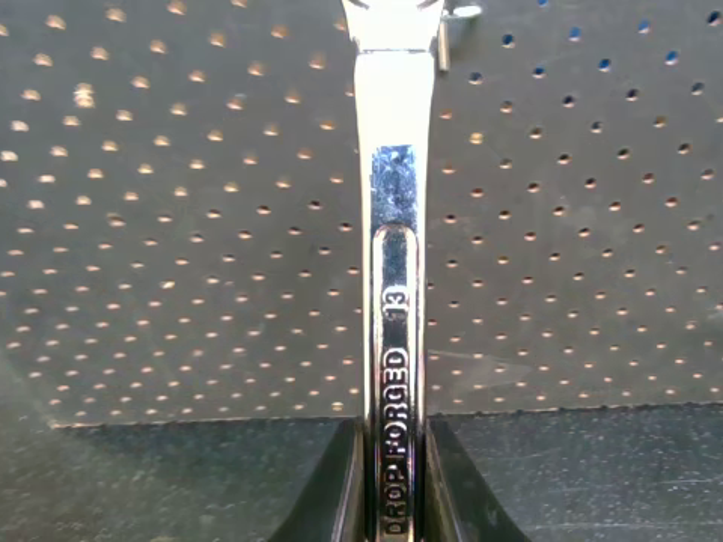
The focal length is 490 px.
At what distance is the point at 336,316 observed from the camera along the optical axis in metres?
0.281

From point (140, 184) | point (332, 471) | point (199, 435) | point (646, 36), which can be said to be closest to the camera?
point (332, 471)

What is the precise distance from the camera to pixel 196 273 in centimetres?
27.2

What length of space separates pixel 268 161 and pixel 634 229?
0.594 ft

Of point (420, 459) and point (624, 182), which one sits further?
point (624, 182)

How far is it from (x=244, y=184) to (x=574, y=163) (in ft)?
0.508

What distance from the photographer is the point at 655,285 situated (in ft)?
0.821

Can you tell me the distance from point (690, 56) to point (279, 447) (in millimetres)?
306

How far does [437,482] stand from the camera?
7.3 centimetres

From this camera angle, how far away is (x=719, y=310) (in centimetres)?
25.6

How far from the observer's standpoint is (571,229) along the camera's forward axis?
0.236 metres

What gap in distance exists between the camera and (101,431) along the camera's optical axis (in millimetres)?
354

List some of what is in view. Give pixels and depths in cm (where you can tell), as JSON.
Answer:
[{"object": "wrench", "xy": [395, 226], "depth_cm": 7.9}, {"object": "hook", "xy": [455, 12]}]

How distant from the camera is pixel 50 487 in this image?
1.078 ft

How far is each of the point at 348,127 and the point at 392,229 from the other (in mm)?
151

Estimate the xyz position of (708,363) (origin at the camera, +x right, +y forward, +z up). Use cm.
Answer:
(20.5, 27.7, -5.5)

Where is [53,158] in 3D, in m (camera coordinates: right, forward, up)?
(-0.149, 0.241, 0.054)

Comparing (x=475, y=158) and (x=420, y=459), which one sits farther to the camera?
(x=475, y=158)
